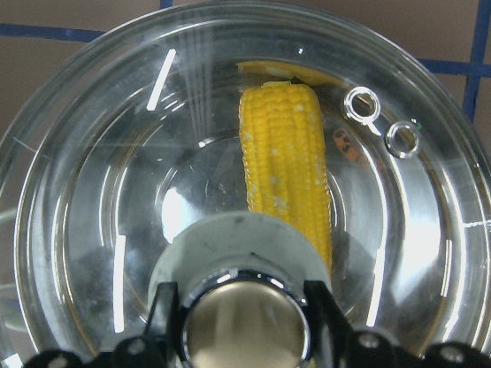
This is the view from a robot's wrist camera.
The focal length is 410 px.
How far ahead, along the approach direction, is the corn located at (281, 134) from the gripper fingers? In metres, please.

0.079 m.

How far ahead, along the approach direction, is the lid located at (120, 155) from the gripper fingers? In metres, please.

0.099 m.

Is the gripper more to the left than the corn located at (281, 134) is? (yes/no)

Yes.

how much do we shift the wrist sideways to center the fingers on the lid located at (120, 155)
In metres, please.

Left: 0.067 m.

in the cam frame, jaws up or down toward the corn located at (281, 134)

Up.

In the gripper frame, how far must I translate up or down so I'm aligned with the lid located at (120, 155)? In metres, please.

Up: 0.047 m.

